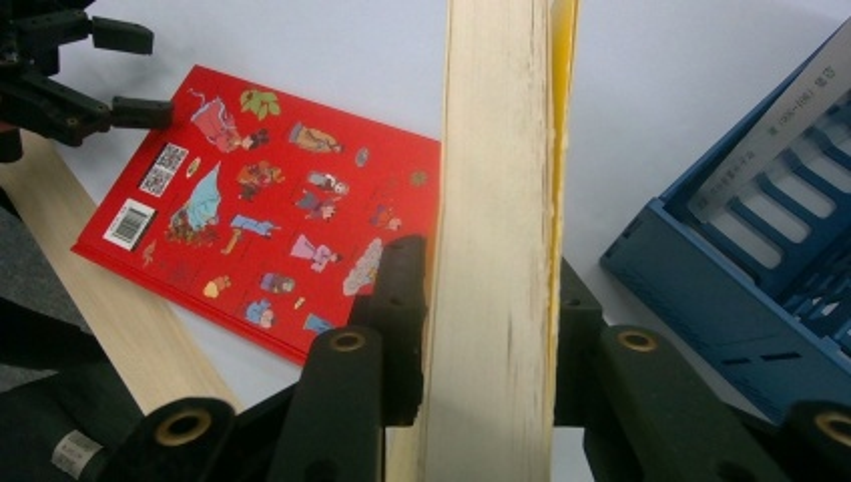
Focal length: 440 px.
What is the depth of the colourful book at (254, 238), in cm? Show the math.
Real span ≈ 17.1 cm
Edge pixels: (213, 321), (321, 105)
Span in pixels = √((321 - 213)² + (321 - 105)²) = 241 px
Distance from the camera = focal length · real span / span in pixels = 440 · 17.1 / 241 = 31.2 cm
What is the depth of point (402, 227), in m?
0.29
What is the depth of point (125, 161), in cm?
35.0
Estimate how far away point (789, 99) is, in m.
0.18
